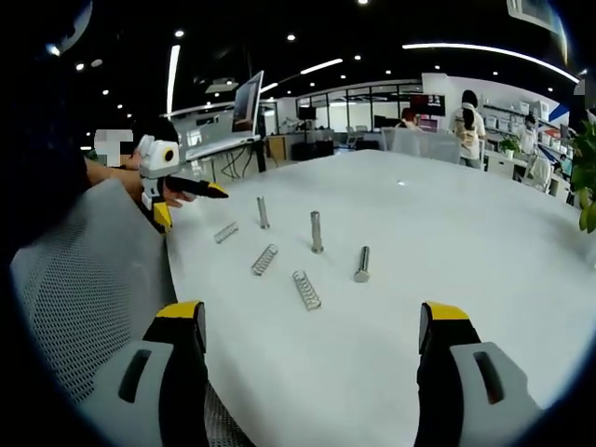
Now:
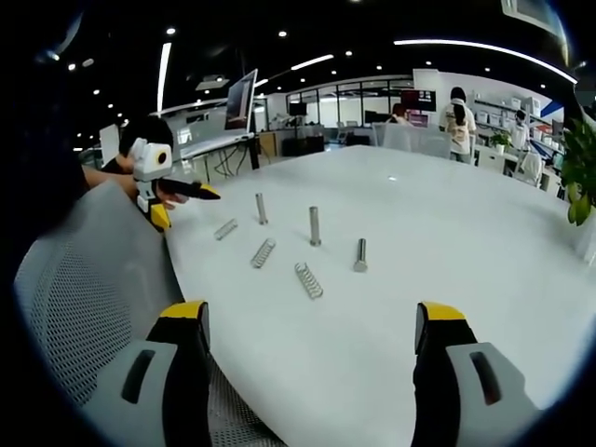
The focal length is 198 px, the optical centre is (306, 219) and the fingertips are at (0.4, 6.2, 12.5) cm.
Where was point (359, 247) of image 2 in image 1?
[362, 255]
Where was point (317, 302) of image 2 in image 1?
[314, 313]
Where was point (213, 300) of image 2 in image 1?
[211, 304]
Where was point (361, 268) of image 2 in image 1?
[363, 278]
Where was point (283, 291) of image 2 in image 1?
[280, 301]
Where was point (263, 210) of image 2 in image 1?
[264, 214]
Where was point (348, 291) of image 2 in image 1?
[348, 304]
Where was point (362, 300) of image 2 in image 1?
[362, 313]
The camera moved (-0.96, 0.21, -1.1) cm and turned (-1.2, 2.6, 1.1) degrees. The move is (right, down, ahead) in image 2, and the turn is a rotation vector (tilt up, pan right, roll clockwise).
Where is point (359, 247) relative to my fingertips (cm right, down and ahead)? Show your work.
Same point in image 1: (362, 255)
Lens distortion: small
Without the rotation = (362, 255) rotated by (1.2, -2.6, -1.1) degrees = (353, 249)
Parallax in x = 353 - 359 = -6 px, too small to triangulate
Estimated depth ~ 26.1 cm
Right of the camera ~ 7.2 cm
Down from the camera ~ 3.8 cm
From the fingertips = (right, down, depth) - fingertips = (7.2, 3.8, 26.1) - (0.4, 6.2, 12.5) = (6.8, -2.4, 13.6) cm
Between the fingers? no
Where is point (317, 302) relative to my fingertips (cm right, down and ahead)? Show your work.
Same point in image 1: (314, 313)
Lens distortion: small
Without the rotation = (314, 313) rotated by (1.2, -2.6, -1.1) degrees = (307, 308)
Parallax in x = 307 - 317 = -10 px
Pixels from centre = 307 - 306 = 1 px
Depth = (focal length * move right - pixels from centre * move ahead) / parallax = (198 * (-0.96) - 1 * (-1.1)) / (-10) = (-190.08 - (-1.1)) / (-10) = -188.98 / (-10) = 18.9 cm
Right of the camera ~ 1.1 cm
Down from the camera ~ 8.4 cm
From the fingertips = (right, down, depth) - fingertips = (1.1, 8.4, 18.9) - (0.4, 6.2, 12.5) = (0.7, 2.2, 6.4) cm
Between the fingers? no
